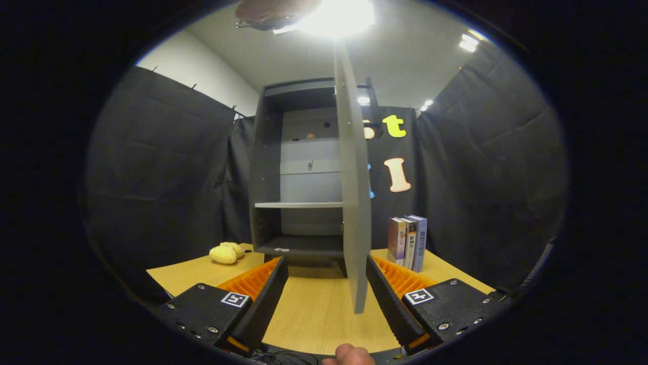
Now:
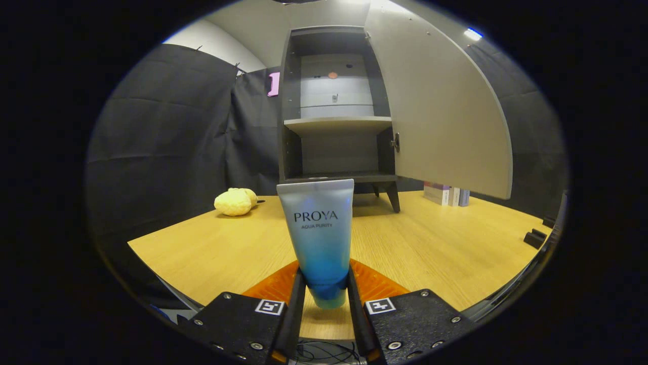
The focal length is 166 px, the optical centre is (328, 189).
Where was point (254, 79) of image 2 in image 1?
[248, 127]
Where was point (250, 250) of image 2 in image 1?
hidden
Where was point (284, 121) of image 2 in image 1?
[255, 204]
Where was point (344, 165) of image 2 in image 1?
[316, 229]
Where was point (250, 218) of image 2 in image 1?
[237, 266]
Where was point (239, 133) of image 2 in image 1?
[235, 185]
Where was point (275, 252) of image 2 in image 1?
hidden
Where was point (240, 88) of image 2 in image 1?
[237, 136]
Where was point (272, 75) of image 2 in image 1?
hidden
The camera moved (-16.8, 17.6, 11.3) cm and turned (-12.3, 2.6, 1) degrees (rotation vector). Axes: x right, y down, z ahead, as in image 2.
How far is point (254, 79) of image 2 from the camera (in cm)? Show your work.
Same point in image 1: (248, 127)
Lens distortion: too large to triangulate
Estimated depth ≈ 102.4 cm
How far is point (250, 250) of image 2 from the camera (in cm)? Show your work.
Same point in image 1: hidden, so can't triangulate
Estimated depth ≈ 28.2 cm
